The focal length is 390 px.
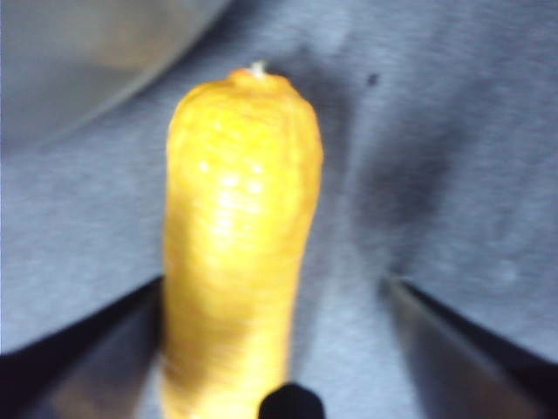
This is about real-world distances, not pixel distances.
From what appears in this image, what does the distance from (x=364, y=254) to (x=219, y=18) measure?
9.0 cm

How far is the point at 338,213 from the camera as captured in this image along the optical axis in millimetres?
132

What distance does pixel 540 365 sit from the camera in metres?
0.075

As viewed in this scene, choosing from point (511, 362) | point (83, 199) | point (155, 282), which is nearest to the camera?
point (511, 362)

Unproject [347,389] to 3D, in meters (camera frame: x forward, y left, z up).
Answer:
(0.143, -0.022, -0.066)

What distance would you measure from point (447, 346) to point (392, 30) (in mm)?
91

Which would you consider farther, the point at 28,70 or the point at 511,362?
the point at 28,70

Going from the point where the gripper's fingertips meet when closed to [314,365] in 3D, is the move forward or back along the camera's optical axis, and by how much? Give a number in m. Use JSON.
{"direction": "forward", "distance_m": 0.019}

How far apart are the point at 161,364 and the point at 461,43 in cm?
13.0

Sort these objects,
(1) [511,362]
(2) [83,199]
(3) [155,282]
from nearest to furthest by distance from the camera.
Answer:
(1) [511,362]
(3) [155,282]
(2) [83,199]

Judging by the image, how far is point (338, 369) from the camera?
0.142 metres

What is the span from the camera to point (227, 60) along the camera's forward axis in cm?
12.6

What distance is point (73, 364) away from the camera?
7.6 cm

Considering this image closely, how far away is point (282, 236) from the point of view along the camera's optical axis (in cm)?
9.6

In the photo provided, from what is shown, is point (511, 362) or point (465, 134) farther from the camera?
point (465, 134)

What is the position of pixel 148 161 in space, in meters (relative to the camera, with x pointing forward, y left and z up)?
(0.134, 0.047, 0.016)

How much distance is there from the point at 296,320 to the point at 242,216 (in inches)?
2.47

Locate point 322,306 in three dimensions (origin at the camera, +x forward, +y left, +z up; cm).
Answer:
(13.8, -1.3, -3.5)

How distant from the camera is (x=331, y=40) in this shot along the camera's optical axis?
0.401ft

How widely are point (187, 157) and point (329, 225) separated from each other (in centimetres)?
5.8

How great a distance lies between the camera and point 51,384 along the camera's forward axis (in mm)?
69

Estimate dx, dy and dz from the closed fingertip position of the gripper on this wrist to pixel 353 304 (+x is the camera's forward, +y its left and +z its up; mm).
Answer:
(14, -22, -4)

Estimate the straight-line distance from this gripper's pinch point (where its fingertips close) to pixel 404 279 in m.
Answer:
0.039

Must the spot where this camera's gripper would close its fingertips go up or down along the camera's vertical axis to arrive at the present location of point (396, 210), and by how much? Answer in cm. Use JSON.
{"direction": "up", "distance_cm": 2.9}

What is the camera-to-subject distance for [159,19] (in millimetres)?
123

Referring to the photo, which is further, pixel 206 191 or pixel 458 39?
pixel 458 39

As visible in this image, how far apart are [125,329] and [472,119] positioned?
0.377 feet
